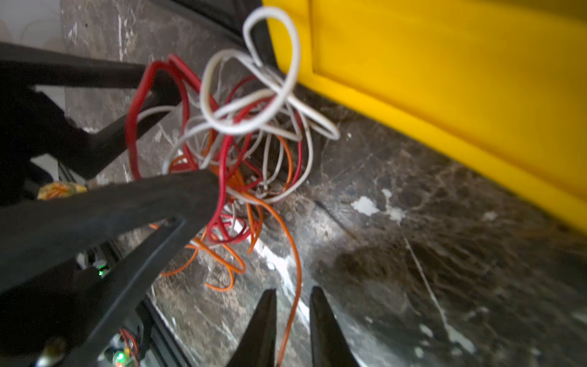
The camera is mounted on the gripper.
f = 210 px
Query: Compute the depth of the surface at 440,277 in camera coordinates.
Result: Its depth is about 0.078 metres.
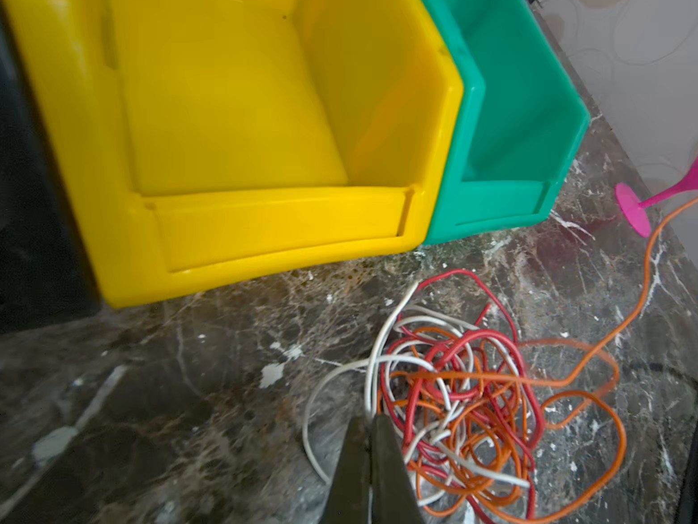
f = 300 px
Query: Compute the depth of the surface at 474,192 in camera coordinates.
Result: Its depth is about 0.150 metres.
